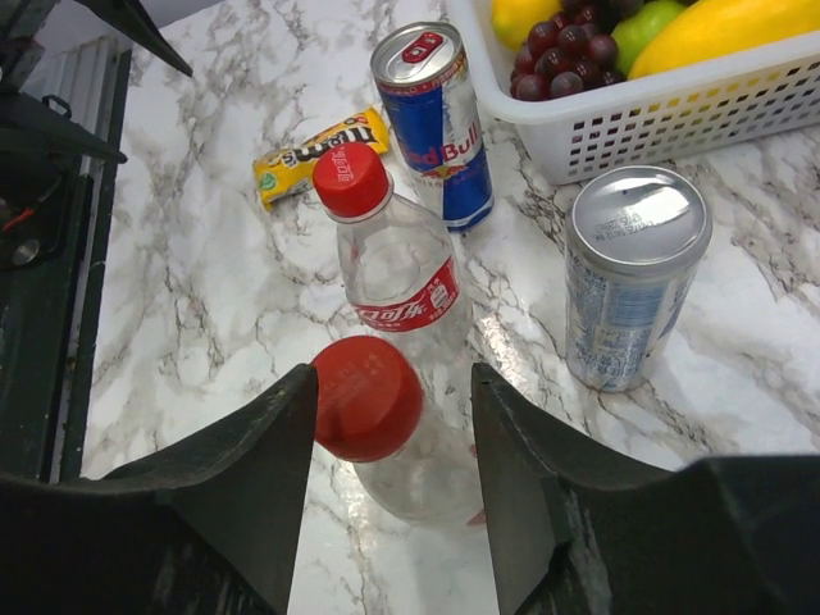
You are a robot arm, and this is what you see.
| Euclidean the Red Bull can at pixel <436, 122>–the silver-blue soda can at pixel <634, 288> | 15.3 cm |
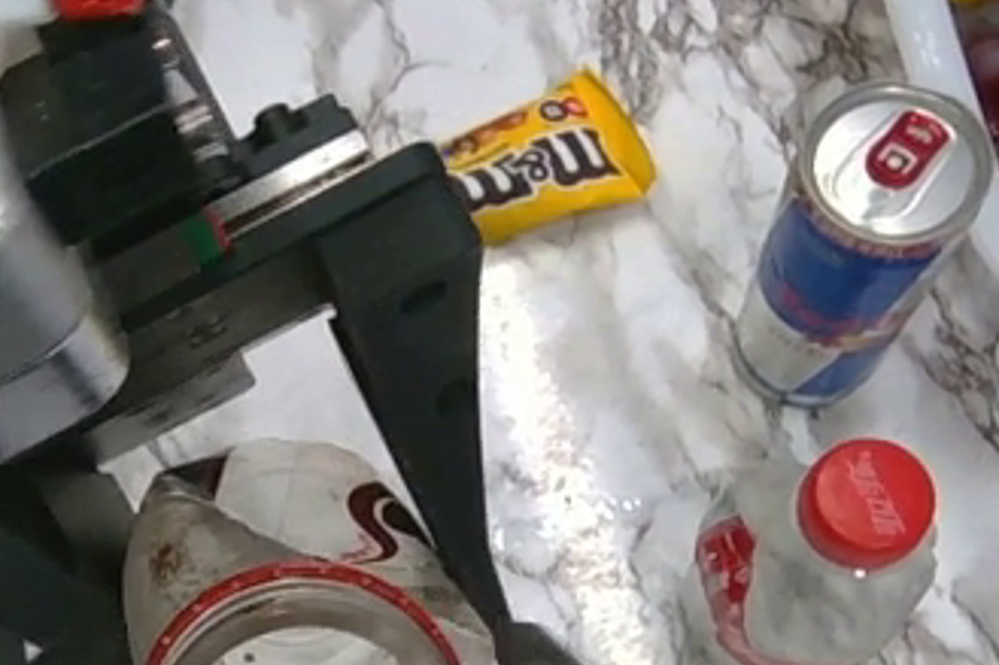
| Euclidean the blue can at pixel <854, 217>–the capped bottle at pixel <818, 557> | 9.8 cm |
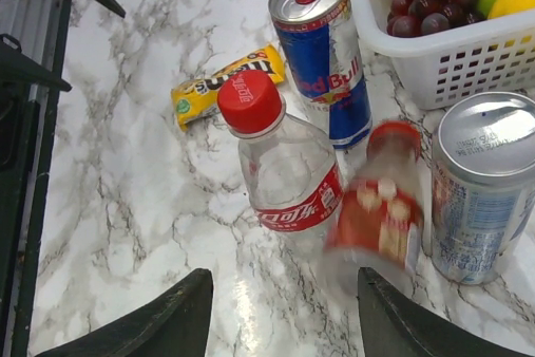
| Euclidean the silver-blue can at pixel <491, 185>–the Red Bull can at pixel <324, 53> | 15.1 cm |
